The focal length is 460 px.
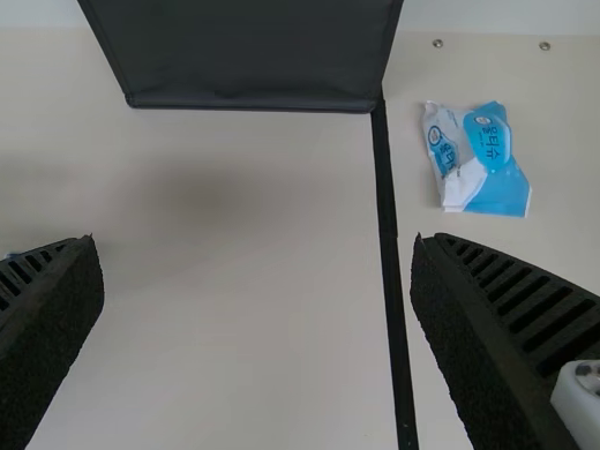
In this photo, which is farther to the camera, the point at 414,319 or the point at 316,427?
the point at 414,319

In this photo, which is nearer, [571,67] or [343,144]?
[343,144]

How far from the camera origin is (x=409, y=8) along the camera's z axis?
1.878ft

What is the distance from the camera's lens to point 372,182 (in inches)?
19.72

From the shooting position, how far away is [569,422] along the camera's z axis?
62 millimetres

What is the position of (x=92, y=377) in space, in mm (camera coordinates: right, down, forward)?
(-188, 139, 407)

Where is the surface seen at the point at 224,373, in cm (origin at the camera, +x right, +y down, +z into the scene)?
(-6.9, 13.5, 41.3)

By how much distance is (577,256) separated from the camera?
472 mm

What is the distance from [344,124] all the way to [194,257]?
0.232m

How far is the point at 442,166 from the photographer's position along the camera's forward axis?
49.0 cm

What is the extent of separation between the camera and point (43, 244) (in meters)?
0.461

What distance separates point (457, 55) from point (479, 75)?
0.040 m

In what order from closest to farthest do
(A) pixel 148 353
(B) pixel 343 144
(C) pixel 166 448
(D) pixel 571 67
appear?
1. (C) pixel 166 448
2. (A) pixel 148 353
3. (B) pixel 343 144
4. (D) pixel 571 67

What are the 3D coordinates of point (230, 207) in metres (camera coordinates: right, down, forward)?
(-0.075, -0.019, 0.483)

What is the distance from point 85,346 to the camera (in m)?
0.417

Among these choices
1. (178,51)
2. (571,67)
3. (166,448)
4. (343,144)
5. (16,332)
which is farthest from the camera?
(571,67)

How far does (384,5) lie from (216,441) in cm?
41.6

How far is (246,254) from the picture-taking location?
46.2 centimetres

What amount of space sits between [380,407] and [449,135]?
282 mm

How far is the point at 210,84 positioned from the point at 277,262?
216mm

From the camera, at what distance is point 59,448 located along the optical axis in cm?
38.3

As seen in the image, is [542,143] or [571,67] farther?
[571,67]

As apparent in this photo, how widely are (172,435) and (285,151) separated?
308 mm
